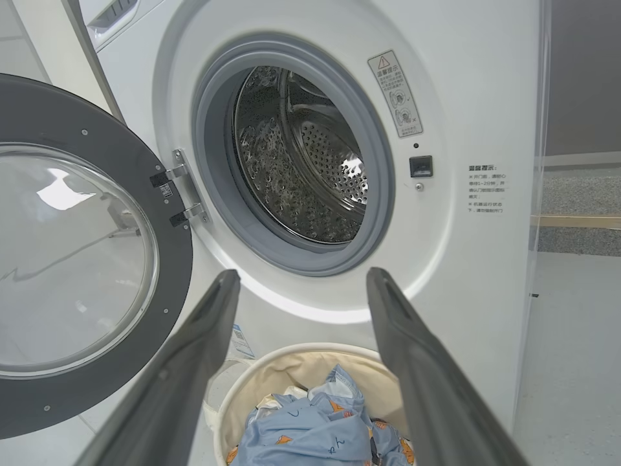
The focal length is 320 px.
Question: Depth to point (218, 76), please. In centimetres, please.
Answer: About 41.4 centimeters from the camera.

Question: Estimate how far from the lens point (156, 114) is. In centimetres, please.
Answer: Point (156, 114) sits about 50.0 centimeters away.

Question: Point (333, 50) or the basket at (292, 362): which one is nearer the camera?
Answer: Point (333, 50), I think.

Question: For this image, determine the depth of point (359, 379). In centimetres, please.
Answer: It's roughly 49.0 centimeters from the lens.

